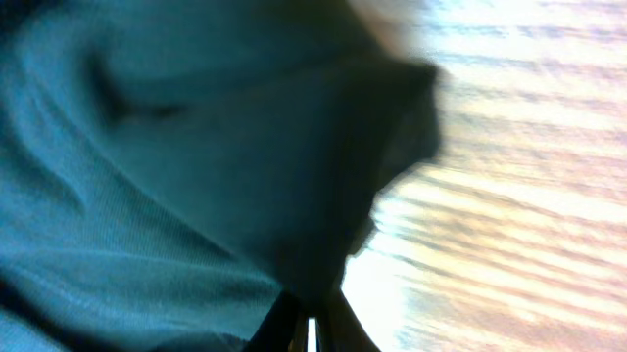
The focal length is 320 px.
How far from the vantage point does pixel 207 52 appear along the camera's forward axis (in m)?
0.104

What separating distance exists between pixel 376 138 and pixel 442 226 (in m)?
0.042

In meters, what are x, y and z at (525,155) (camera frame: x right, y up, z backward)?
(0.069, 0.006, -0.102)

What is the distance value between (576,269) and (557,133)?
0.054 metres

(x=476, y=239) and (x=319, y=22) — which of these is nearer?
(x=319, y=22)

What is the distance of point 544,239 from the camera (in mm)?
112

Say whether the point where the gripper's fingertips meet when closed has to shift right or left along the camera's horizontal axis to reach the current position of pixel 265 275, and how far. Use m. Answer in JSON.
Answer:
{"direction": "left", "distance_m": 0.018}

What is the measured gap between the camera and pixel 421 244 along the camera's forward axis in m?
0.120

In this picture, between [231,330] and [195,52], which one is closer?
[195,52]

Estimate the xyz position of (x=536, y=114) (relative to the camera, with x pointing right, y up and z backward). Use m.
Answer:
(0.069, 0.018, -0.097)

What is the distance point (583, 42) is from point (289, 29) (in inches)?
3.28

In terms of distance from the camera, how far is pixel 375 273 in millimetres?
129

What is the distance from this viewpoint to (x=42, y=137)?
0.127 meters

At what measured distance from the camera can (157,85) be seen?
113mm

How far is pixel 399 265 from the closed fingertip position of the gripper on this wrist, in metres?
0.047

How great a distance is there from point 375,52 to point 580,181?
7.9 cm

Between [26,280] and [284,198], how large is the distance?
0.148 metres

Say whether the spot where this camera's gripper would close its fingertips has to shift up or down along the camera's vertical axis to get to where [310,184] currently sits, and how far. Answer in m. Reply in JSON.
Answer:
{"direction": "up", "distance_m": 0.031}

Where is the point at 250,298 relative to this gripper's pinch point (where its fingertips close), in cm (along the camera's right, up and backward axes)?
(-2.6, -1.9, -4.2)

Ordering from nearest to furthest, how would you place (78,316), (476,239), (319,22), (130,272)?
(319,22) → (476,239) → (130,272) → (78,316)

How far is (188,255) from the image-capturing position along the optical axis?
13.4 cm

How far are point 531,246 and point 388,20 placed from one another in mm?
94

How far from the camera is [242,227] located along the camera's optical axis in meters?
0.125

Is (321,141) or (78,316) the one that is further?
(78,316)

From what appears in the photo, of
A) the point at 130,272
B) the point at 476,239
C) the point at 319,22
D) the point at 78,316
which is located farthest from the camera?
the point at 78,316

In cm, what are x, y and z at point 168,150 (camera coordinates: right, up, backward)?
(-5.3, 0.9, -11.8)

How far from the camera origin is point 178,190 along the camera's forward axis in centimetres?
12.3
